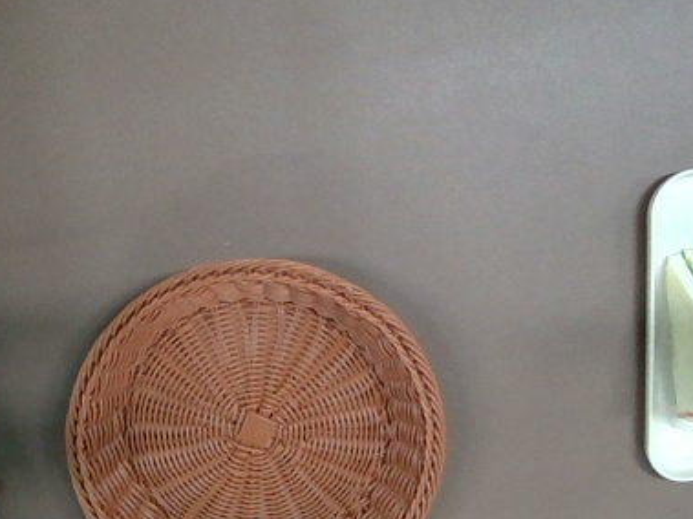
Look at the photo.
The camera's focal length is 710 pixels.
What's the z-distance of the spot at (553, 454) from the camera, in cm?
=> about 62.0 cm
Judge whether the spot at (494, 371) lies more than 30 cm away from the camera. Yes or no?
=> yes
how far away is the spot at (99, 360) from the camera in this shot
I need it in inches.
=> about 20.1 in
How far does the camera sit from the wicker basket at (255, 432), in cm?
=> about 57.0 cm
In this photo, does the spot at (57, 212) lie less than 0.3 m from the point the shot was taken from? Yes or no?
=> no
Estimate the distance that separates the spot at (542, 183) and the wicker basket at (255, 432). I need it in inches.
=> about 12.0 in
